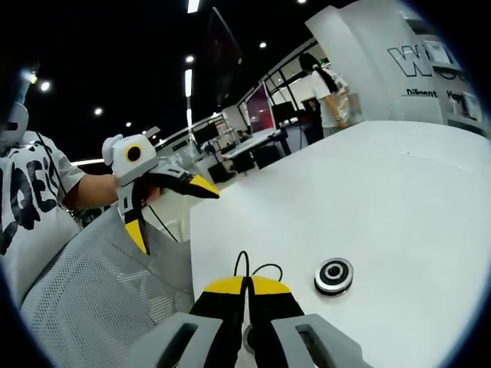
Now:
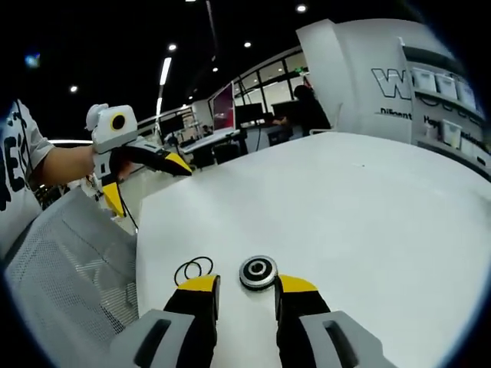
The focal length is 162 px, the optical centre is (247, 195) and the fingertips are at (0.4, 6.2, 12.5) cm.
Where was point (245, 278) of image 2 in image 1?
[322, 283]
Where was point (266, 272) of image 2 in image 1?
[343, 275]
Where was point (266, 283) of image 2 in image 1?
[344, 287]
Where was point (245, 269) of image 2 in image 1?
[321, 273]
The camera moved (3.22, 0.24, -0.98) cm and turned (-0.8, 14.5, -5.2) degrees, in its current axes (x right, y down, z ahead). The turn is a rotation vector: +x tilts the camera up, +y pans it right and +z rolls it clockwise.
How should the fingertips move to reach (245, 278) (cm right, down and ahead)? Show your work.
Same point in image 1: (322, 283)
Lens distortion: too large to triangulate
Estimated depth ~ 15.3 cm
Right of the camera ~ -0.1 cm
Down from the camera ~ 8.7 cm
From the fingertips = (right, down, depth) - fingertips = (-0.1, 8.7, 15.3) - (0.4, 6.2, 12.5) = (-0.5, 2.5, 2.8) cm
Between the fingers? no
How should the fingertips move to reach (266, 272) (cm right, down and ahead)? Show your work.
Same point in image 1: (343, 275)
Lens distortion: too large to triangulate
Estimated depth ~ 15.4 cm
Right of the camera ~ 2.0 cm
Down from the camera ~ 8.0 cm
From the fingertips = (right, down, depth) - fingertips = (2.0, 8.0, 15.4) - (0.4, 6.2, 12.5) = (1.6, 1.8, 2.9) cm
Between the fingers? no
